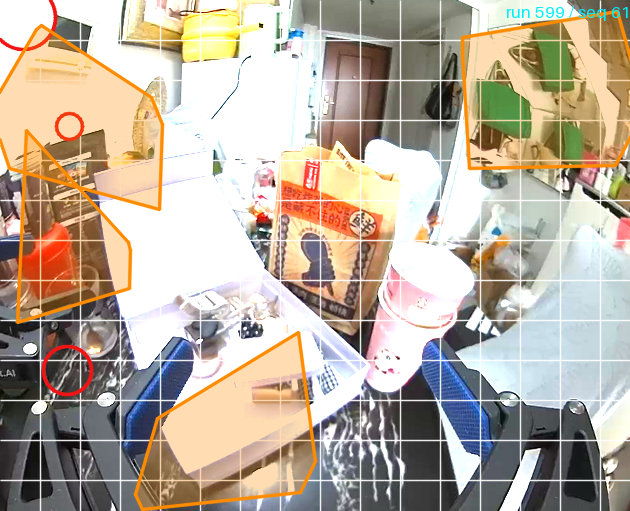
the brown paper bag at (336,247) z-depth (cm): 35.1
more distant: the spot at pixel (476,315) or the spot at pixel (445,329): spot at pixel (476,315)
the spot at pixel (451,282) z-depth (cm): 26.8
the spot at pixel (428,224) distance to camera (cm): 194.0
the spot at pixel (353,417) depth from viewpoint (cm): 28.5
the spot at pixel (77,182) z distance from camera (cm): 33.1
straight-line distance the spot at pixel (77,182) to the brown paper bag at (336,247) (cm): 44.0
